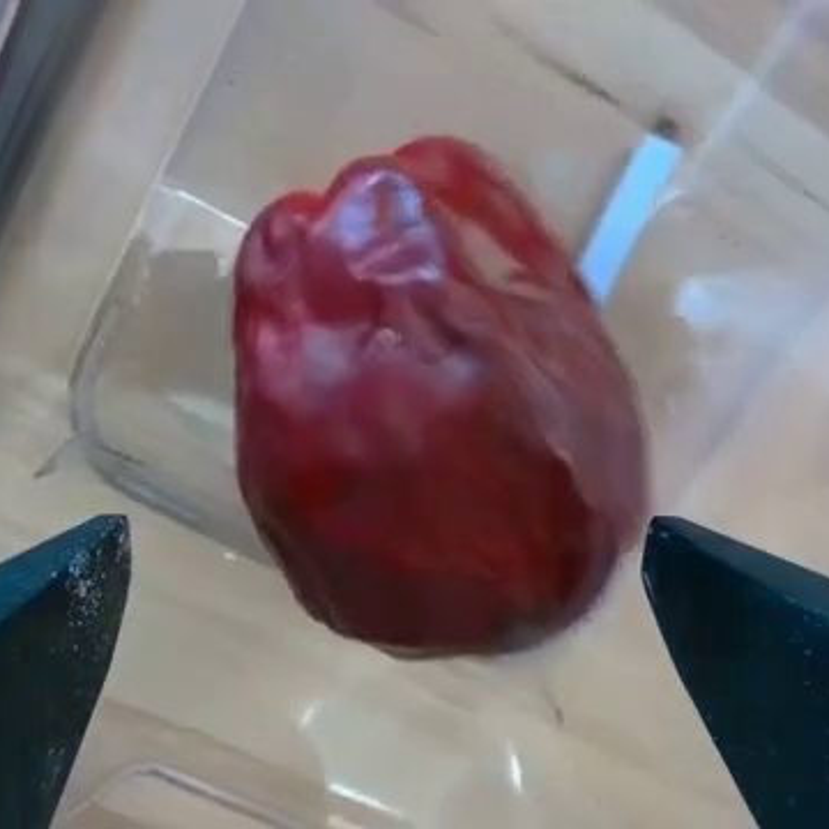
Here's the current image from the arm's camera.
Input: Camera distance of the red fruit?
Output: Approximately 11.1 cm.
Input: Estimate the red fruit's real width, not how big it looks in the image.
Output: Approximately 6.8 cm.
